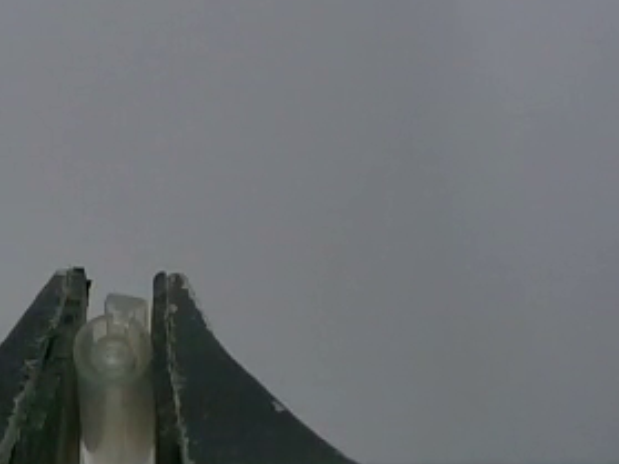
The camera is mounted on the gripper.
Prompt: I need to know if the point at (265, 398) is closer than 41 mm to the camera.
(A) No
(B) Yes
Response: A

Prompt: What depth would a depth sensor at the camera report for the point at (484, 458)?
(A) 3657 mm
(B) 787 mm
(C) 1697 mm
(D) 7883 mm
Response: B

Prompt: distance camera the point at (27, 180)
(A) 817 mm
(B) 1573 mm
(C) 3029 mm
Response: A

